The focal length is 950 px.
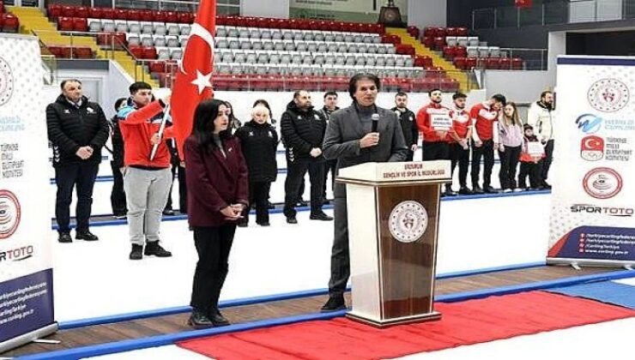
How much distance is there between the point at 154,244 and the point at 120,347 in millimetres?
3010

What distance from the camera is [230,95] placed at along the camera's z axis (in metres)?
20.6

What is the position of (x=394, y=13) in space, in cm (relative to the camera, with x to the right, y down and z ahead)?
(247, -538, 3075)

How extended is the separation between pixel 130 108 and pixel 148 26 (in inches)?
641

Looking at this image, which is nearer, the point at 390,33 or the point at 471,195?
the point at 471,195

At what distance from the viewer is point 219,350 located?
4902mm

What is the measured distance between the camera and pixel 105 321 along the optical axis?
554 centimetres

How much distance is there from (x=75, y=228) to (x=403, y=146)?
4.57 meters

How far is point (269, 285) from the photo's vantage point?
22.1 ft

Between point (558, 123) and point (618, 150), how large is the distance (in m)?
0.50

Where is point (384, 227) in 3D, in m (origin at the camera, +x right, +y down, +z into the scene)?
(0.37, 0.27, 5.31)

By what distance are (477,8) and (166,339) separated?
94.5 feet

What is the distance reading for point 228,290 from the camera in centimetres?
657

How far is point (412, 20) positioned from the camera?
3167 centimetres

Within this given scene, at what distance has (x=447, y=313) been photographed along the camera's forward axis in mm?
5773

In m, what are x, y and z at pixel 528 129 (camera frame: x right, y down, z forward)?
(2.99, -0.71, 13.56)

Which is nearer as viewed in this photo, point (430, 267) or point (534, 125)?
point (430, 267)

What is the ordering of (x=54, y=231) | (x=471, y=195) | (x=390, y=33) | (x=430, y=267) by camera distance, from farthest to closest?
(x=390, y=33)
(x=471, y=195)
(x=54, y=231)
(x=430, y=267)

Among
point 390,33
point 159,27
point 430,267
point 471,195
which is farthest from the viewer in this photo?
point 390,33

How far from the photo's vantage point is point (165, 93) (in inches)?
288

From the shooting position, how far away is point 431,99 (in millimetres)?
12469

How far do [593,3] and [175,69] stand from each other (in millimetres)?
13453

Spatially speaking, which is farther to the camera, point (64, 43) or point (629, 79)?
point (64, 43)
